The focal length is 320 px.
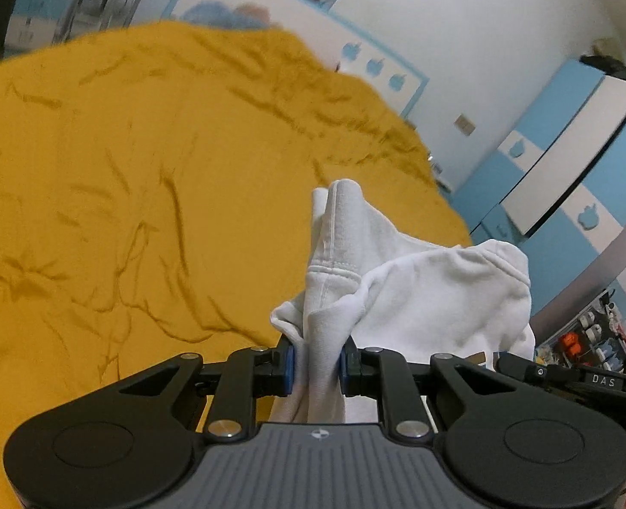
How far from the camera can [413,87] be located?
1.617m

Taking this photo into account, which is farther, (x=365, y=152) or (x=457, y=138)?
(x=457, y=138)

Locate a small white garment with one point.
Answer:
(408,281)

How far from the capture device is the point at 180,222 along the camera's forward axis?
0.349 meters

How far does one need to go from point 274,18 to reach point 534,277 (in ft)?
6.414

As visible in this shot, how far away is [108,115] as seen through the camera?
40.2cm

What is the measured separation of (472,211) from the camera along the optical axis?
6.569 feet

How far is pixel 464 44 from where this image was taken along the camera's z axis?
1.456 metres

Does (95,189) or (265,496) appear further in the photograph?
(95,189)

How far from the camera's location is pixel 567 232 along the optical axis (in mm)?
1298

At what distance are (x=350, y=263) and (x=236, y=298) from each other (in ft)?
0.669

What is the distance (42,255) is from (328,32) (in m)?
1.698

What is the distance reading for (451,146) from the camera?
6.279 feet

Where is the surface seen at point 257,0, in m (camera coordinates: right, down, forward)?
(-0.287, -1.306, 1.237)

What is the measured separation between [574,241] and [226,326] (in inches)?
68.72

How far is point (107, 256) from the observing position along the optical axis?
25.4 centimetres

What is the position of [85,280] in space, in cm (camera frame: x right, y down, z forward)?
(-19.8, 2.1, 22.4)

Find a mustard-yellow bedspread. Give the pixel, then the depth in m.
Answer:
[125,186], 0.326 m

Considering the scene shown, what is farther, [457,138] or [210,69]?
[457,138]
